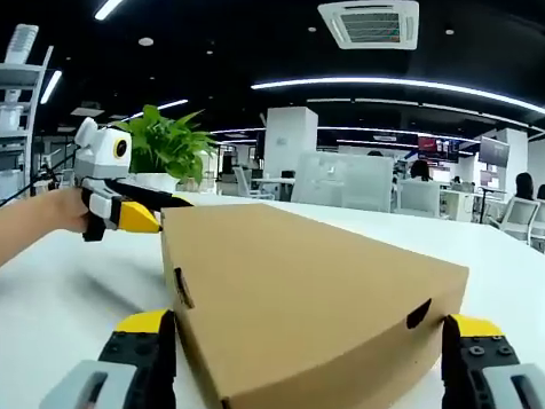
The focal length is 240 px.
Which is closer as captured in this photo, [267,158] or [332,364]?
[332,364]

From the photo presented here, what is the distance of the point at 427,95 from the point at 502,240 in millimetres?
4525

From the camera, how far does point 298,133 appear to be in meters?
5.183

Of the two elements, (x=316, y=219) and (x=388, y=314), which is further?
(x=316, y=219)

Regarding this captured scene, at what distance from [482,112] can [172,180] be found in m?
5.960

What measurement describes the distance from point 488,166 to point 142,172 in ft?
12.620

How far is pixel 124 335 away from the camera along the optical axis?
7.4cm

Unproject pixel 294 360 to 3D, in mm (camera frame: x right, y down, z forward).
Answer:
(5, 46, 60)

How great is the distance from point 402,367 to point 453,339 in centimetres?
3.1

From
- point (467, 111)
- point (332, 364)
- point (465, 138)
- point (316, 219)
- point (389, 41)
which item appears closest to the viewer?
point (332, 364)

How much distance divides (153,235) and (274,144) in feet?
16.540

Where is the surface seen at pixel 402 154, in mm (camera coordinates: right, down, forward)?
(3120, -1249, 5158)

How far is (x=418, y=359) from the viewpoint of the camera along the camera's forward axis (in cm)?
9.0

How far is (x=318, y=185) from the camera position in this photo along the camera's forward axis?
3.554 ft

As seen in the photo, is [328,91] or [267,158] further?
[267,158]

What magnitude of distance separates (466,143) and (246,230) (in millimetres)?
6761

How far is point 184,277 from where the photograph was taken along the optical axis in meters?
0.111

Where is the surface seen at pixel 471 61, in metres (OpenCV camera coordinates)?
(2.534, -1.948, 1.924)

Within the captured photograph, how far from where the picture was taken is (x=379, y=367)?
0.072 meters

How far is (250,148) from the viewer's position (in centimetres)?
550.6

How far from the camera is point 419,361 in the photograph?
92 mm

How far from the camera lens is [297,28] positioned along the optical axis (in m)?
2.272

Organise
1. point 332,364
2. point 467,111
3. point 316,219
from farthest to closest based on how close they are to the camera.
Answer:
point 467,111
point 316,219
point 332,364
